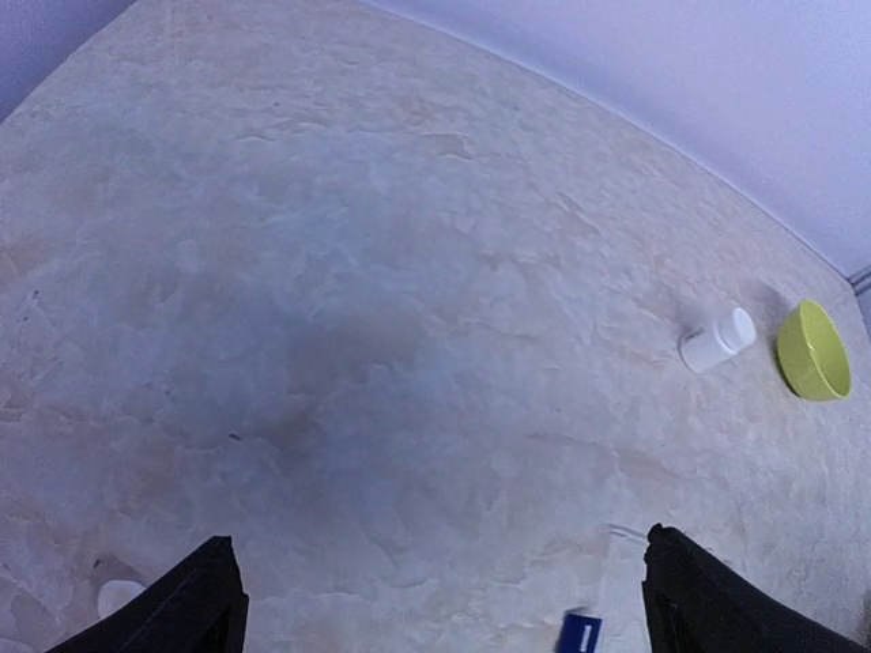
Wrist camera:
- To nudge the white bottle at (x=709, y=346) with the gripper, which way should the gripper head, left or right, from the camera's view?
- right
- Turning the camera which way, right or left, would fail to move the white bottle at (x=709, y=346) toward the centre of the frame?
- left
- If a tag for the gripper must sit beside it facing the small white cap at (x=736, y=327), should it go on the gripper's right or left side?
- right
